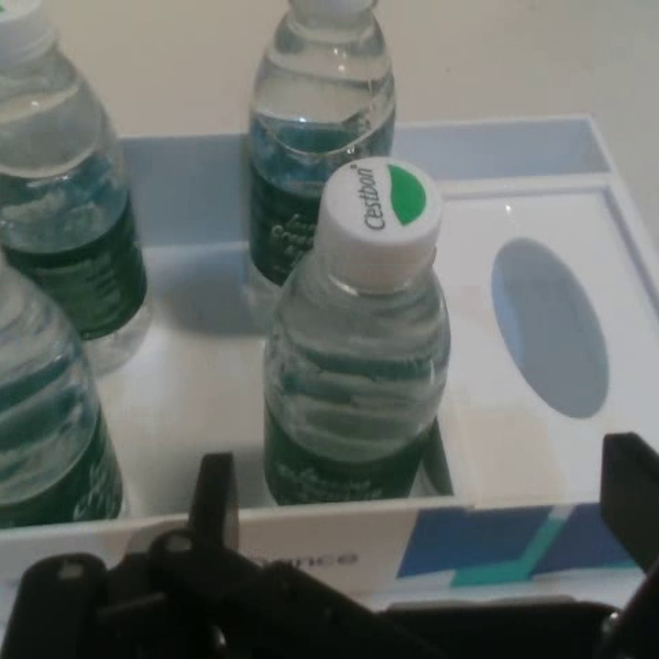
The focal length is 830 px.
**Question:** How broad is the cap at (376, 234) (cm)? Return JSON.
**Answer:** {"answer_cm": 3.0}

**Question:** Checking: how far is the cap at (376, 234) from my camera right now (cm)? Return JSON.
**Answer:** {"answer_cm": 20.6}

